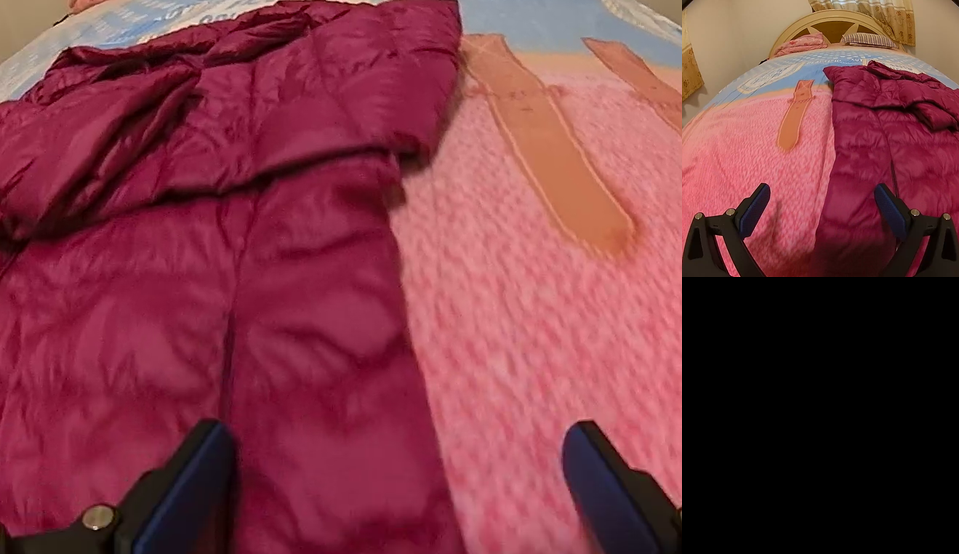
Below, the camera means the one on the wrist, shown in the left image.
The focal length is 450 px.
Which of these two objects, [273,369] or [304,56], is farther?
[304,56]

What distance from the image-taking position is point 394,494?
0.092 metres

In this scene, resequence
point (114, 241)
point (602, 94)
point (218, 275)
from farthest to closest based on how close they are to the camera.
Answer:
1. point (602, 94)
2. point (114, 241)
3. point (218, 275)

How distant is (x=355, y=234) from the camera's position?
14.4 centimetres

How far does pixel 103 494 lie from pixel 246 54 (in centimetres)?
28.0

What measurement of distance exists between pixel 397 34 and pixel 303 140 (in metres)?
0.115

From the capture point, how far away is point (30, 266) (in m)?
0.173

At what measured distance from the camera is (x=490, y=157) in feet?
0.611

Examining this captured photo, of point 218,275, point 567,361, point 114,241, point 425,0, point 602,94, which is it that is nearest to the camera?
point 567,361

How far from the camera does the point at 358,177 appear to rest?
0.158 metres

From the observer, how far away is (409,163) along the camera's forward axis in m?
0.187

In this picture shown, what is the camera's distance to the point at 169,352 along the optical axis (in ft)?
0.425

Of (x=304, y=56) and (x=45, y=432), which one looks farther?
(x=304, y=56)

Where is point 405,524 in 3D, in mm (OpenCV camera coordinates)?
(13, 55, 87)

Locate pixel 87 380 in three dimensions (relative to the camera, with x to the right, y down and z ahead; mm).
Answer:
(-85, 32, 128)

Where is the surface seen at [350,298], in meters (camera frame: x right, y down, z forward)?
(0.003, 0.006, 0.129)

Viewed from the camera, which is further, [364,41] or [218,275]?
[364,41]

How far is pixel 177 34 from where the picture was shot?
330 mm

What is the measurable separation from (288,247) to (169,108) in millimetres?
135

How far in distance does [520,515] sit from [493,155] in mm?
152

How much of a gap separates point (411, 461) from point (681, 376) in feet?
0.289

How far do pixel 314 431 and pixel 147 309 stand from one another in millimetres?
75

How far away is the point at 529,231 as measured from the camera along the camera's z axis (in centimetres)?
15.1
